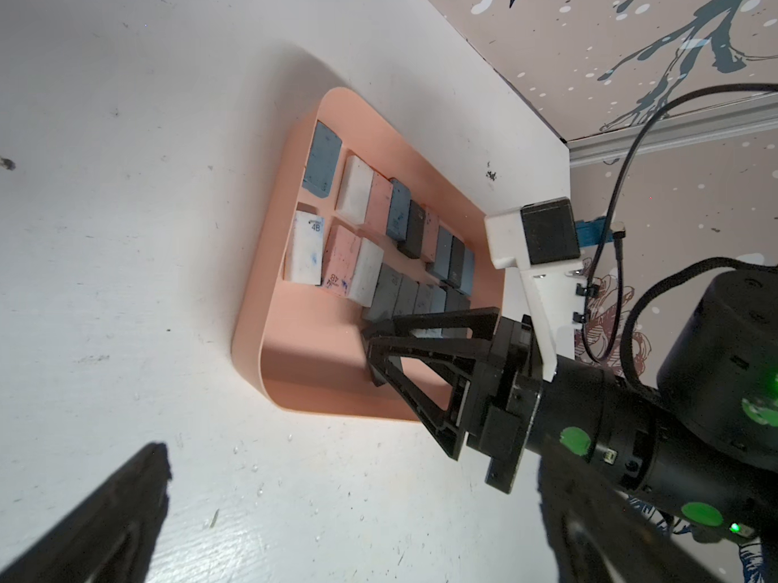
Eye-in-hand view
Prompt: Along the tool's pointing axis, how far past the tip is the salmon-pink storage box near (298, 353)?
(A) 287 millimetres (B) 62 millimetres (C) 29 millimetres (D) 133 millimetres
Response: D

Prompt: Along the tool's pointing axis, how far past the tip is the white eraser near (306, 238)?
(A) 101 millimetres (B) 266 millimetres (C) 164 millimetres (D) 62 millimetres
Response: C

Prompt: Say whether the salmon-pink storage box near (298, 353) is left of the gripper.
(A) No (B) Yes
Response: B

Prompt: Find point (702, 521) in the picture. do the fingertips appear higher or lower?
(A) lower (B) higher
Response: B

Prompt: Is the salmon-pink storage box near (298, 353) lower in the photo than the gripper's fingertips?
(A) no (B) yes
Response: A

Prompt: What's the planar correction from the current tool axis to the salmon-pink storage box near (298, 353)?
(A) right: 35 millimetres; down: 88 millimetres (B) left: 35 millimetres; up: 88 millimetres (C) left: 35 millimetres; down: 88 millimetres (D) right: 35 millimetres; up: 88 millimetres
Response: C

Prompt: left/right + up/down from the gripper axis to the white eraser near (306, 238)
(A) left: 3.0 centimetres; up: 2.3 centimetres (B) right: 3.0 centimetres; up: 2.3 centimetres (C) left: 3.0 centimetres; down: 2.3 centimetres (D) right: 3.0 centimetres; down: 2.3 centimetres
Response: C

